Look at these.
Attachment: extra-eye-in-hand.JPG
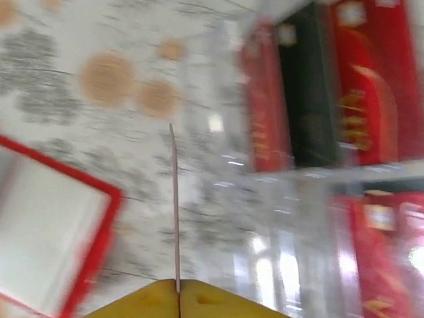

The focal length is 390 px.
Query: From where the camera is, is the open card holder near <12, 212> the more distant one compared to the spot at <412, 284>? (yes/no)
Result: yes
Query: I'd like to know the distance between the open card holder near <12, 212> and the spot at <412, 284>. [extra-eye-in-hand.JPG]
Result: roughly 257 mm
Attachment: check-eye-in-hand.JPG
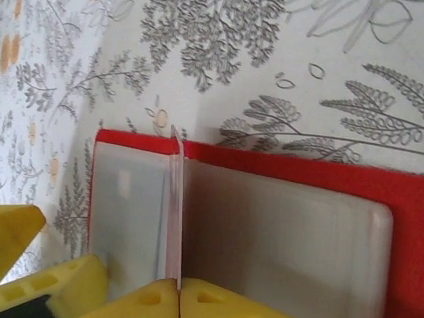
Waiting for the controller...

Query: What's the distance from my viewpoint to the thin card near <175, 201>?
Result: roughly 130 mm
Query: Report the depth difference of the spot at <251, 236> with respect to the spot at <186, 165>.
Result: roughly -26 mm
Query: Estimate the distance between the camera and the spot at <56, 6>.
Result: roughly 263 mm
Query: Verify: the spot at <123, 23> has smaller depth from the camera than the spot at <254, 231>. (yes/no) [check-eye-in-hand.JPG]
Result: no
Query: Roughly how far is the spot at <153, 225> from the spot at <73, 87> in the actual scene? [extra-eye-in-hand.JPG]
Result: roughly 120 mm
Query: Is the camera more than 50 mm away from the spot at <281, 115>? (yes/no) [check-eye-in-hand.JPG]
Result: yes
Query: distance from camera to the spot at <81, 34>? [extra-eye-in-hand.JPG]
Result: roughly 288 mm
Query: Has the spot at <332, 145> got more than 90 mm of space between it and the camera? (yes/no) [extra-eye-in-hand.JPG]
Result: yes
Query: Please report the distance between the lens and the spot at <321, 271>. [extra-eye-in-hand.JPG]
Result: roughly 278 mm
